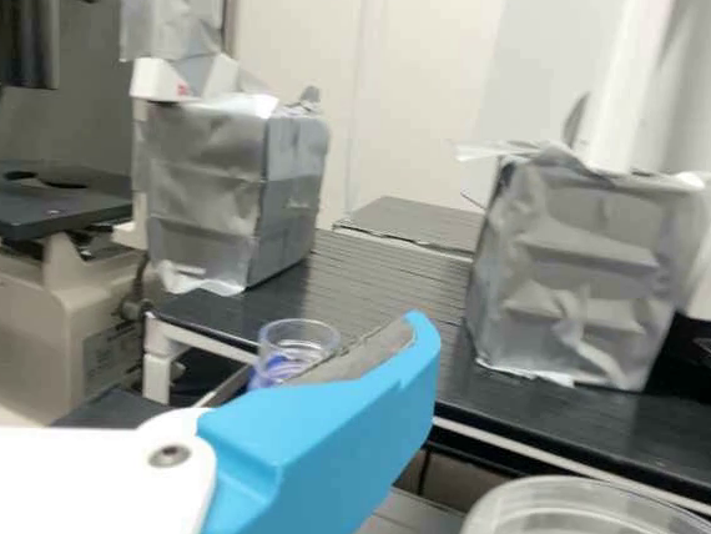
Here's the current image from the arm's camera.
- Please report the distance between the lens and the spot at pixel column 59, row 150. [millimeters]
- 1030mm
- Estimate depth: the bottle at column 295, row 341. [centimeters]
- 24.3cm
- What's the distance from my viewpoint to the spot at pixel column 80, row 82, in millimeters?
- 1027mm
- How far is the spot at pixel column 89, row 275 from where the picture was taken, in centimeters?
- 42.8cm
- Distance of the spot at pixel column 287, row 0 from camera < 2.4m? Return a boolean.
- true
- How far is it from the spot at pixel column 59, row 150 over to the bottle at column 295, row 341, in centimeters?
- 98.5cm
